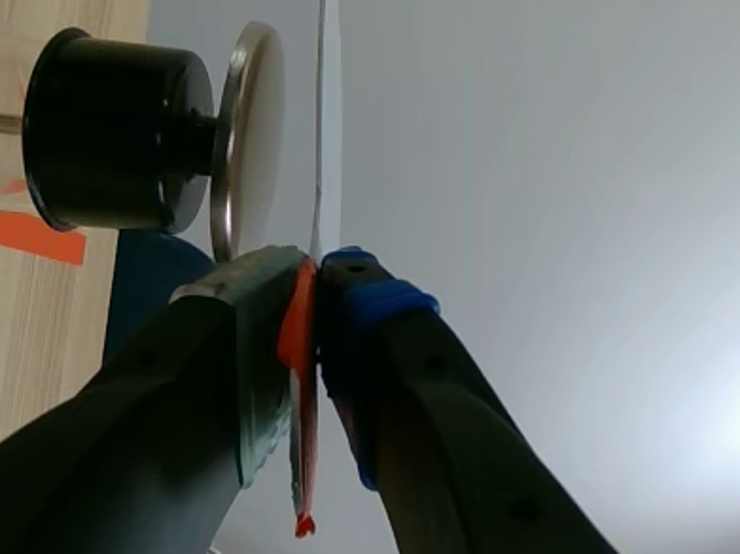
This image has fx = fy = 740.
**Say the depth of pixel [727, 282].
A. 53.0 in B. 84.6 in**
A.

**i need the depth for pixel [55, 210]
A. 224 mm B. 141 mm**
B.

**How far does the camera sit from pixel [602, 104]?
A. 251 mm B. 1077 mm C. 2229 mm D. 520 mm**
B.

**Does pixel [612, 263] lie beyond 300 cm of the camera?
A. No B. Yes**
A.

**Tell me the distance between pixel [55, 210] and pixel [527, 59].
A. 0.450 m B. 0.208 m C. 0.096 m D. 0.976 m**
D.

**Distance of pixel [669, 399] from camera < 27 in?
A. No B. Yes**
A.

